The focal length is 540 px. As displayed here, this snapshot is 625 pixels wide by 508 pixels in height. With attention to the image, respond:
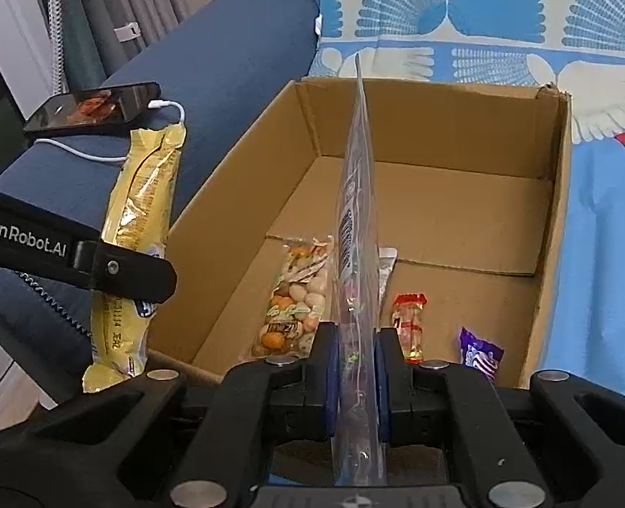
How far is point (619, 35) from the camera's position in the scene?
573mm

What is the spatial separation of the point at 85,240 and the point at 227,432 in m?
0.123

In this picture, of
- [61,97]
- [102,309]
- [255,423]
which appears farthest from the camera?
[61,97]

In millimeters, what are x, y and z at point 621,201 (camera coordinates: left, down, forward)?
(-308, -48, 478)

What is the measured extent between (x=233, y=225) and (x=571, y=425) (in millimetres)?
428

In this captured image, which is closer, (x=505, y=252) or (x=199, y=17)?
(x=505, y=252)

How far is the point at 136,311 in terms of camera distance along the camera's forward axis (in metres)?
0.216

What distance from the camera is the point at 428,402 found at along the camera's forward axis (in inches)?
3.68

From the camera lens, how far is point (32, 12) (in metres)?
0.998

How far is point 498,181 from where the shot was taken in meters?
0.510

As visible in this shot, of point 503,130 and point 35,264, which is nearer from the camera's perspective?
point 35,264

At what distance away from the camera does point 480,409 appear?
0.263 feet

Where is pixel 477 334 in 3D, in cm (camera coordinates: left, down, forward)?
(-12.5, 6.4, 40.0)

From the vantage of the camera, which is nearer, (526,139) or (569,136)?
(569,136)

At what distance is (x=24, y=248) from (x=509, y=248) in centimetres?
39.5

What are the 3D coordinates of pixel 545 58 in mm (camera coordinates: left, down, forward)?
(-299, -250, 619)

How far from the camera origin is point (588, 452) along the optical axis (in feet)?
0.206

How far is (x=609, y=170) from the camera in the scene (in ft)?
1.679

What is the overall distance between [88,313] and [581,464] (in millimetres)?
444

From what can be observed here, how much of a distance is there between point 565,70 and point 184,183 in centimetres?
48.4

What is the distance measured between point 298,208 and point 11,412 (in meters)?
0.925

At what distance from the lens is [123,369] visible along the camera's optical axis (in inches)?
8.24

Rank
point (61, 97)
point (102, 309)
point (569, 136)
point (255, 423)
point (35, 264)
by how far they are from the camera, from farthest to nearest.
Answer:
point (61, 97)
point (569, 136)
point (102, 309)
point (35, 264)
point (255, 423)
